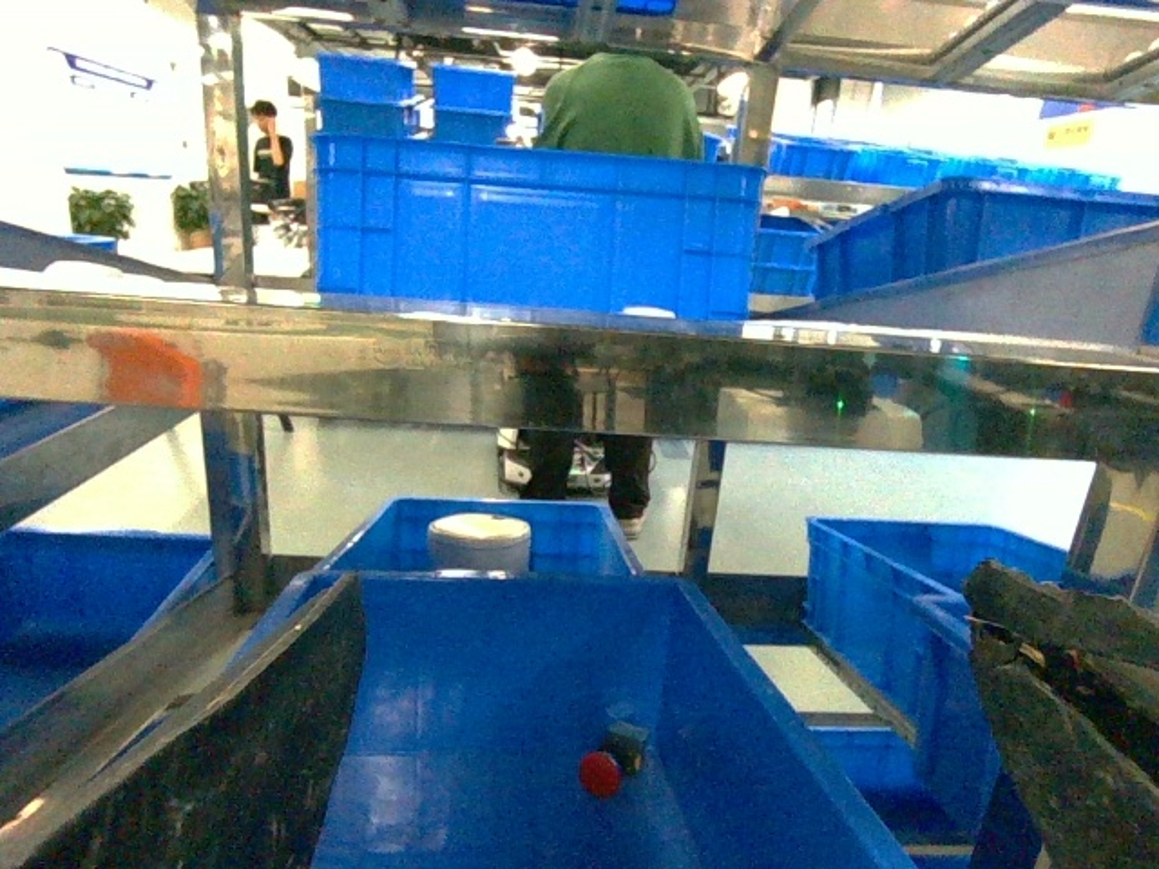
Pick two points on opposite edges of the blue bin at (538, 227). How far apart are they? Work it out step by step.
Real span ≈ 40.1 cm
Edge pixels: (319, 212), (751, 243)
Apparent span = √((751 − 319)² + (243 − 212)²) = 433 px
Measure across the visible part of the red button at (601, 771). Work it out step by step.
Real span ≈ 3.6 cm
Edge pixels: (601, 752), (601, 797)
Apparent span = 797 − 752 = 45 px
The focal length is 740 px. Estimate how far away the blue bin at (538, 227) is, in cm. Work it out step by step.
Depth = focal length × real span ÷ apparent span = 740 × 40.1 ÷ 433 = 68.5 cm
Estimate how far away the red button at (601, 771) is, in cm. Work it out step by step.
Depth = focal length × real span ÷ apparent span = 740 × 3.6 ÷ 45 = 59.2 cm
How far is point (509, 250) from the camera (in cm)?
68.7
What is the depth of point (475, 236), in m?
0.680
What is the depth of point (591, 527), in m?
1.098
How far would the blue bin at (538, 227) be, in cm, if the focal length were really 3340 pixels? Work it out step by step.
Depth = focal length × real span ÷ apparent span = 3340 × 40.1 ÷ 433 = 309.3 cm
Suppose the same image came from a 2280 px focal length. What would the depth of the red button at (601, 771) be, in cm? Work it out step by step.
Depth = focal length × real span ÷ apparent span = 2280 × 3.6 ÷ 45 = 182.4 cm
